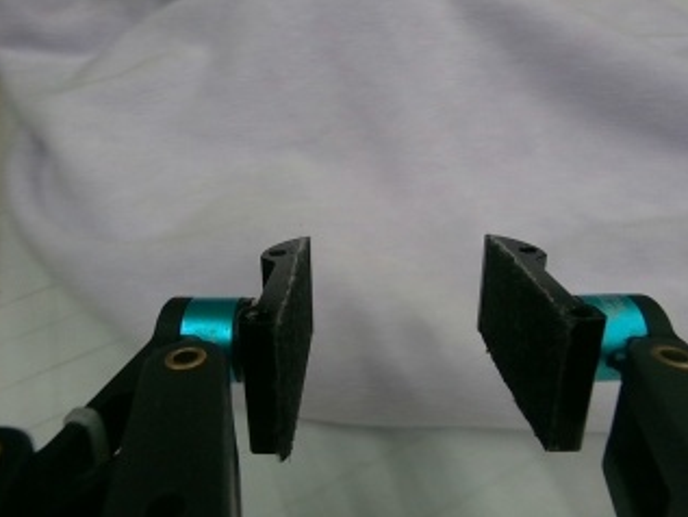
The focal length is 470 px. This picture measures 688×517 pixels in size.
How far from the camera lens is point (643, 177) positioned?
0.192m

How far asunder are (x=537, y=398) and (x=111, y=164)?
226 millimetres

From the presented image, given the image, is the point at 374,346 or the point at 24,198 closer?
the point at 374,346

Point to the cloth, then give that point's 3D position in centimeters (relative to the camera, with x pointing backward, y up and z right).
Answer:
(378, 140), at (-22.2, 5.6, 1.6)

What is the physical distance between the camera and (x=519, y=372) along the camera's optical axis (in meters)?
0.085

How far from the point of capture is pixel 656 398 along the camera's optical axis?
0.060 m

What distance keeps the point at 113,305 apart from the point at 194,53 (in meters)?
0.184

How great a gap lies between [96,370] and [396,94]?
0.183 metres

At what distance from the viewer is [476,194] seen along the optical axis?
19.5 centimetres

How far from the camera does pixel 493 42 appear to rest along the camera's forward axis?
0.242 m

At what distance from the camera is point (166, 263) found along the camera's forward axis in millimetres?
190

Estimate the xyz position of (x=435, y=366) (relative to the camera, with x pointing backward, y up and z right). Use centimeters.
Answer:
(-15.2, -3.5, 2.9)

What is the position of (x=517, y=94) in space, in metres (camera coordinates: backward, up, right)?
(-0.230, 0.080, 0.085)

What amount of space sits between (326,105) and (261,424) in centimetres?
19.9

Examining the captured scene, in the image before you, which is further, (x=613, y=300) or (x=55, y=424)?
(x=55, y=424)

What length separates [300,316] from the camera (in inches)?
3.55

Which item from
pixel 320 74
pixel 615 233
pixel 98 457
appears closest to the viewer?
pixel 98 457

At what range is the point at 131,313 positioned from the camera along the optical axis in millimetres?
177
